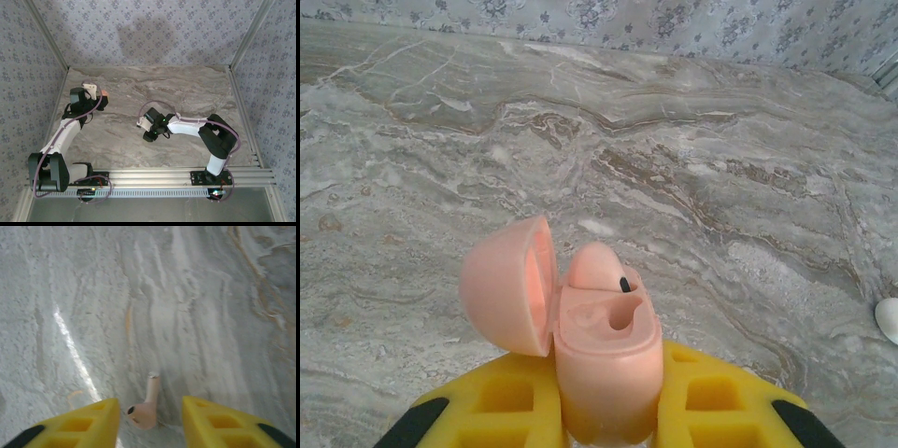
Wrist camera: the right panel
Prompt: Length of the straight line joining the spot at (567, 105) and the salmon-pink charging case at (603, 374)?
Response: Estimated: 37.3 cm.

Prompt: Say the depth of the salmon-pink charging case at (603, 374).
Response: Maybe 6.0 cm.

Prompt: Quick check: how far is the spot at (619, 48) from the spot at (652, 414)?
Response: Best guess: 53.0 cm.

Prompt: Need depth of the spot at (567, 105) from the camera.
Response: About 39.8 cm.

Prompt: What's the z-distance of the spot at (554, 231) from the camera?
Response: Roughly 31.2 cm.

